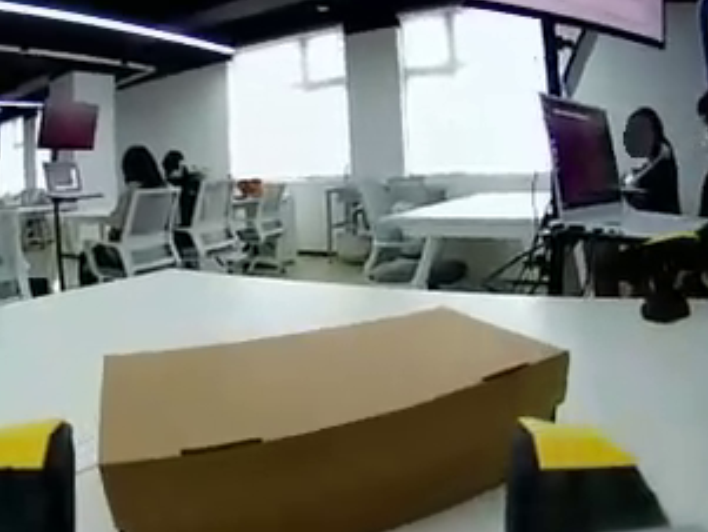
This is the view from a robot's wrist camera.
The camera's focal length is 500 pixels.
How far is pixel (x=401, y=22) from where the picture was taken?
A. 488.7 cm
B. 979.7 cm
A
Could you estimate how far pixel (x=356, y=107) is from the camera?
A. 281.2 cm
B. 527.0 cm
B
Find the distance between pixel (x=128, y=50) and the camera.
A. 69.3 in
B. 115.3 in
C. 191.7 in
C
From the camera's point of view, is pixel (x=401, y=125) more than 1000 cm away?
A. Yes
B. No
B
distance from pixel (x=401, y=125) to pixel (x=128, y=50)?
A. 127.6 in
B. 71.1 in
A
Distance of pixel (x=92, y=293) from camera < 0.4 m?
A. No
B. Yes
A
